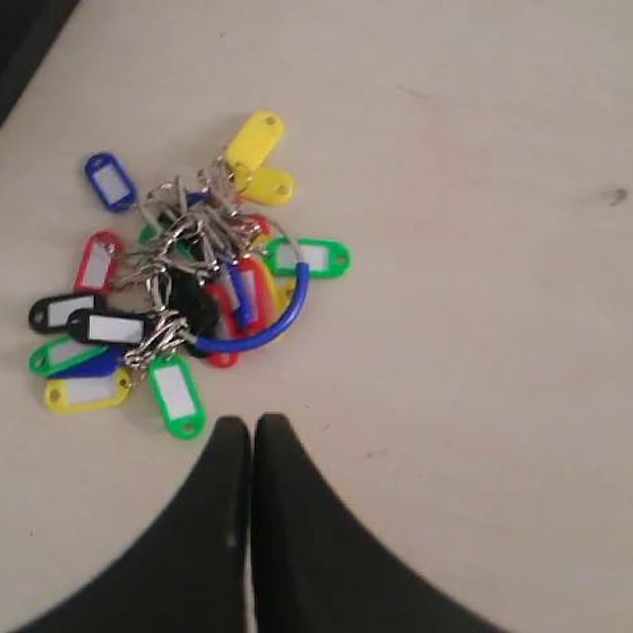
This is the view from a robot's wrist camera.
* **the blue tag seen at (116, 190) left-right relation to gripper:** left
